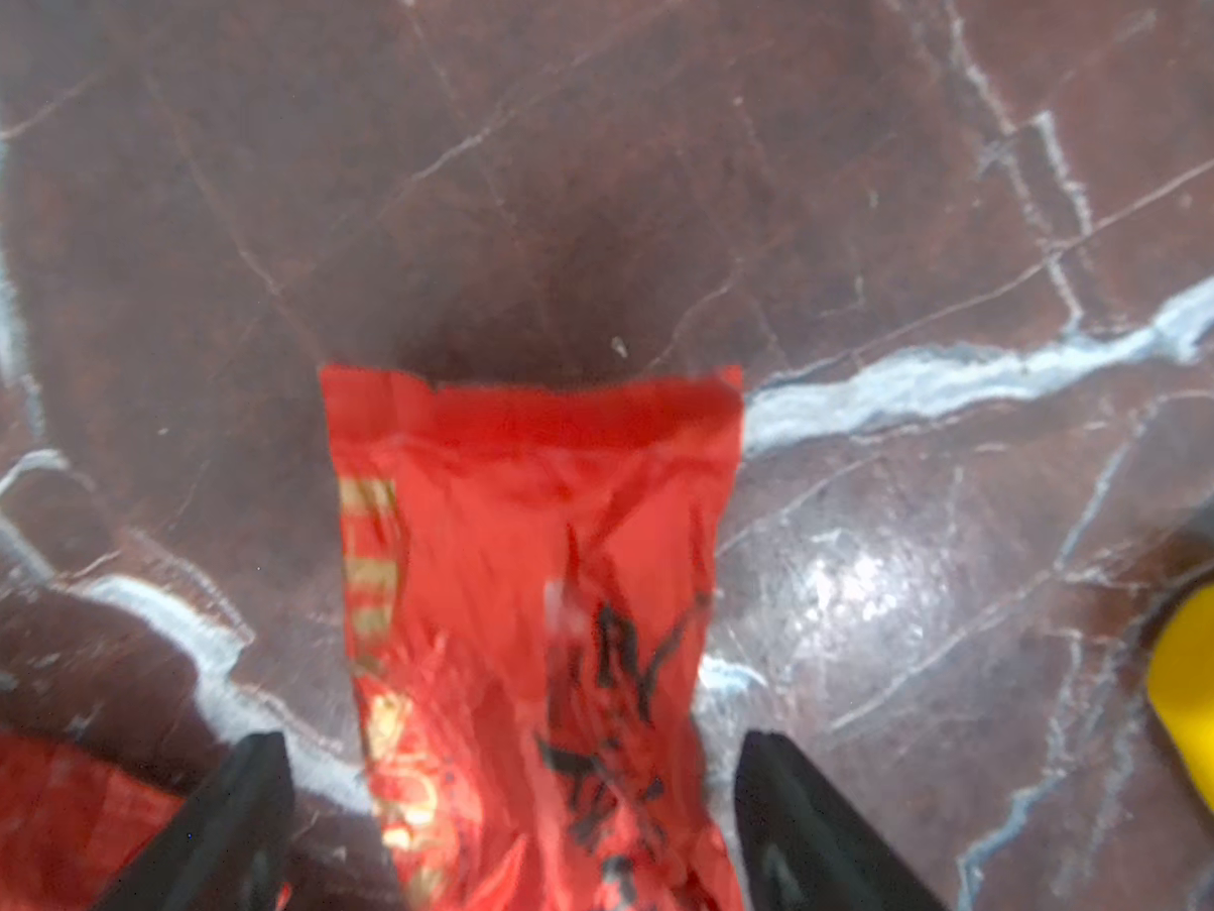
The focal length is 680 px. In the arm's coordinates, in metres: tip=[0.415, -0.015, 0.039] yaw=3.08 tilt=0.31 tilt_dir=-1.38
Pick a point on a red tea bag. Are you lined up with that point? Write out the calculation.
Red tea bag: at (533, 580)
Spot straight below the gripper: (512, 767)
Gap right in the image ≈ 0.002 m
Gap up in the image ≈ 0.027 m
Image right, in the arm's axes = (cos(yaw), sin(yaw)) = (cos(3.08), sin(3.08)) = (-0.998, 0.062)
Image up, in the arm's axes = (-sin(yaw), cos(yaw)) = (-0.062, -0.998)
Move = gap right · image right + gap up · image up = 0.002 · (-0.998, 0.062) + 0.027 · (-0.062, -0.998) = (-0.004, -0.027) m
New position = tip + move = (0.415, -0.015) + (-0.004, -0.027) = (0.411, -0.042) m
Distance to move = √((-0.004)² + (-0.027)²) = 0.027 m
Lined up (within 0.02 m)? 0.027 ≥ 0.02, so no
